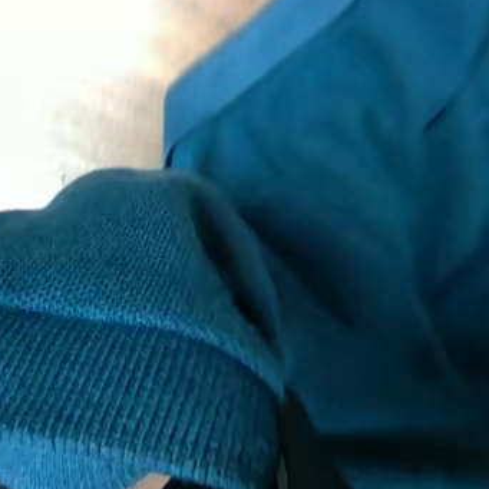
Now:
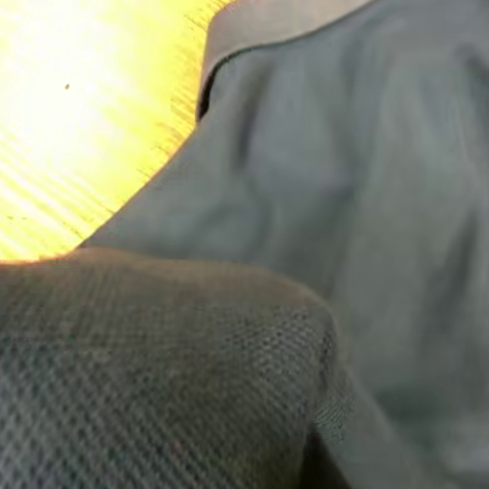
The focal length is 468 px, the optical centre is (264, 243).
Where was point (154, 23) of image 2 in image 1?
[111, 114]
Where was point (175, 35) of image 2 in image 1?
[130, 121]
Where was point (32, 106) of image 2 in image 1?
[42, 193]
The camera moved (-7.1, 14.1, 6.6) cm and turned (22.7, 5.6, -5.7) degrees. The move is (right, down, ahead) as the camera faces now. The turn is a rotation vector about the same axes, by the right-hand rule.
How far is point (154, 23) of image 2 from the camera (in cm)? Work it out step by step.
In image 1: (111, 114)
Lens distortion: small
With the camera's turn undone = (111, 114) rotated by (-22.7, -5.6, 5.7) degrees = (69, 285)
Shift in y = 285 - 23 = 262 px
Pixels from centre = 285 - 243 = 42 px
Depth = (focal length · move down - pixels from centre · move ahead) / shift = (468 · 14.1 - 42 · 6.6) / 262 = (6598.8 - 277.2) / 262 = 6321.6 / 262 = 24.1 cm
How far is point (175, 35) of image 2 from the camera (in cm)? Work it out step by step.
In image 1: (130, 121)
Lens distortion: small
With the camera's turn undone = (130, 121) rotated by (-22.7, -5.6, 5.7) degrees = (87, 293)
Shift in y = 293 - 35 = 258 px
Pixels from centre = 293 - 243 = 50 px
Depth = (focal length · move down - pixels from centre · move ahead) / shift = (468 · 14.1 - 50 · 6.6) / 258 = (6598.8 - 330) / 258 = 6268.8 / 258 = 24.3 cm
